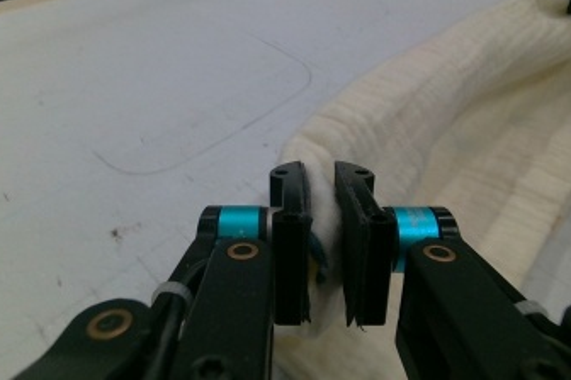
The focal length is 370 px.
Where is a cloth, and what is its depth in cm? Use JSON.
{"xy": [478, 124], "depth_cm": 21.2}
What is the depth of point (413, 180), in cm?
16.2
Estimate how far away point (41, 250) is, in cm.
15.1
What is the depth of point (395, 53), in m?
0.276
